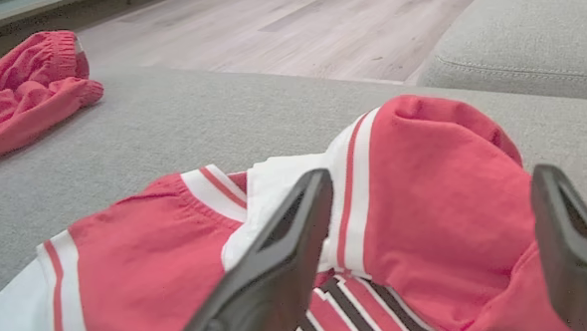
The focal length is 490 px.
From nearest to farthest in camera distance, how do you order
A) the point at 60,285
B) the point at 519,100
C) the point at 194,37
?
the point at 60,285 → the point at 519,100 → the point at 194,37

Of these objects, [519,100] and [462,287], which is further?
[519,100]

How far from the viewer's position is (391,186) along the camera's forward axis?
0.207 metres

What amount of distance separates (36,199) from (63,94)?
0.127 meters

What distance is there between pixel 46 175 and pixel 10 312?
131mm

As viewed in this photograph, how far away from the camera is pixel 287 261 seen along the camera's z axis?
8.9cm

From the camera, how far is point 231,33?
6.344 ft

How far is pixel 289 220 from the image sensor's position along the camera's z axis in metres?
0.097

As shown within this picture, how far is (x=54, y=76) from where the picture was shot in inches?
19.59

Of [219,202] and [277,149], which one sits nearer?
[219,202]

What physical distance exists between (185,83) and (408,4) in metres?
1.636

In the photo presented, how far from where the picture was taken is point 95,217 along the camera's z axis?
298mm

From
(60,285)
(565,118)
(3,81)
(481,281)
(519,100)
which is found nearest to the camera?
(481,281)

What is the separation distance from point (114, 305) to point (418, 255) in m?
0.134

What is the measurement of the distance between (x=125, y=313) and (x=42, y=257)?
0.266ft

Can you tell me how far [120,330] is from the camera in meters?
0.230

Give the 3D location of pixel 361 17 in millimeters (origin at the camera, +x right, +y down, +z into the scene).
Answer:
(258, -575, 1885)

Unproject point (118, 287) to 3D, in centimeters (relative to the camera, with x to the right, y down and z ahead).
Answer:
(-7.6, 5.4, 24.9)

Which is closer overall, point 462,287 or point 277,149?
point 462,287

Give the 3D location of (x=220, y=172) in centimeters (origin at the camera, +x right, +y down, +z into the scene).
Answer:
(-3.8, 0.4, 29.0)

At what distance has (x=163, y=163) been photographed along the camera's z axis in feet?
1.190

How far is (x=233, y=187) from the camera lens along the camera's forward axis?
287 millimetres

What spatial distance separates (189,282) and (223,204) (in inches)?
2.12
